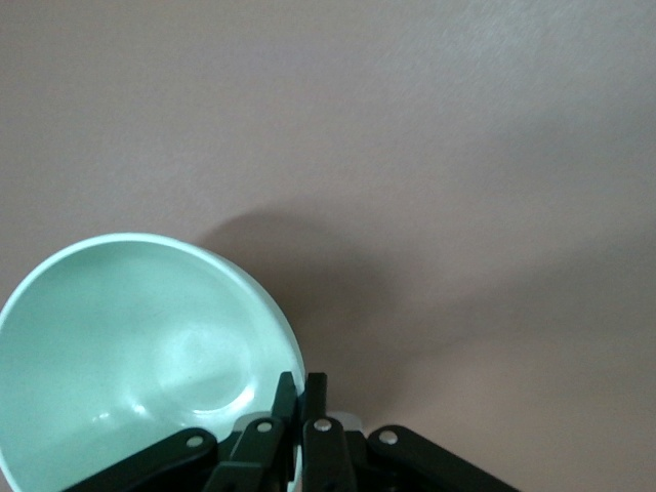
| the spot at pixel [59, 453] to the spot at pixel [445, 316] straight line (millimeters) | 179 |
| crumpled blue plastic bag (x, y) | Not in view. |
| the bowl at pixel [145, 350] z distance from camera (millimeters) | 187 |
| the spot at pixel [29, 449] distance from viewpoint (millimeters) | 149 |
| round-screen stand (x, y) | Not in the image. |
